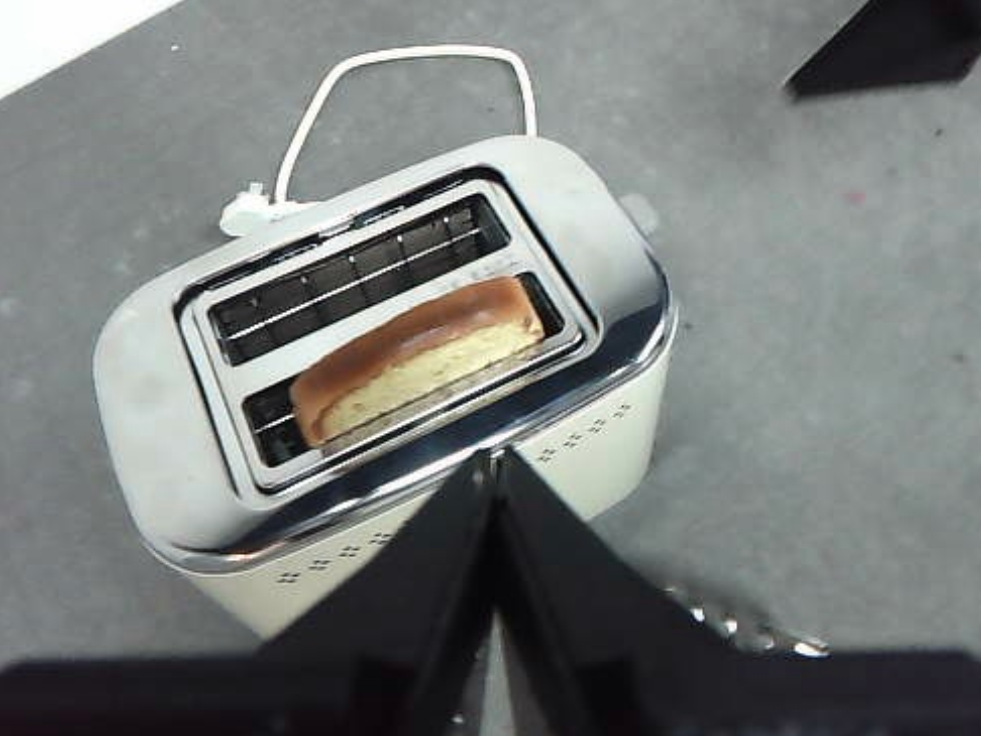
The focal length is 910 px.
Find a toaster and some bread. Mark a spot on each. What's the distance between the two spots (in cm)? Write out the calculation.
Toaster: pixel (261, 517), depth ~ 35.5 cm
Bread: pixel (485, 321), depth ~ 35.9 cm
Offset in the image plane ~ 11.5 cm
Depth offset = 35.9 - 35.5 = 0.4 cm
Straight-line distance = sqrt(offset in the image plane**2 + depth offset**2) = sqrt(11.5**2 + 0.4**2) = 11.5 cm
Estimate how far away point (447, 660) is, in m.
0.087
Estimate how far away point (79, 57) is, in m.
0.770
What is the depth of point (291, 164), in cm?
68.4
